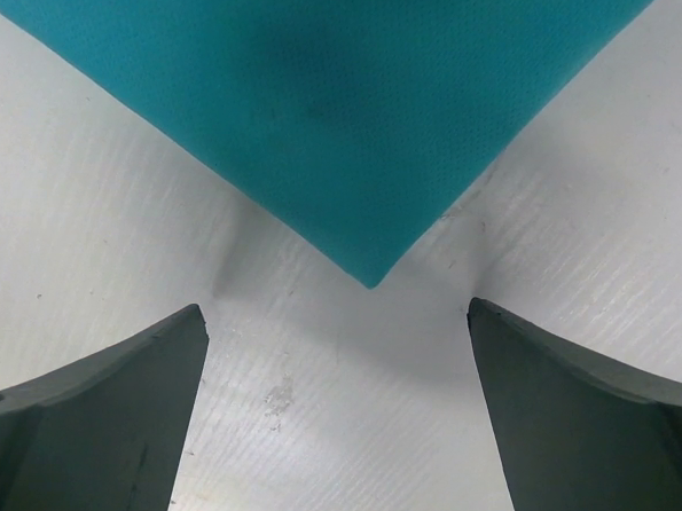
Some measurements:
I'd like the distance from the camera to the teal point at column 369, row 278. Reply in plain English.
Answer: The camera is 0.142 m from the teal point at column 369, row 278.
Distance from camera to point column 344, row 490 minus distance to point column 514, row 88: what is it? Reply in plain English.
Answer: The gap is 0.067 m.
Estimate the distance between the camera and point column 158, row 358. Reply in plain English.
Answer: That's 0.110 m.
distance camera point column 45, row 248
Reply in plain English.
Answer: Roughly 0.158 m.
How far is point column 385, row 337 from where the picture was taken? Reply in plain English.
Answer: 0.162 m, roughly.
How far away does point column 2, row 367 sit from the point where this was shot? Reply in plain English.
Answer: Point column 2, row 367 sits about 0.174 m away.
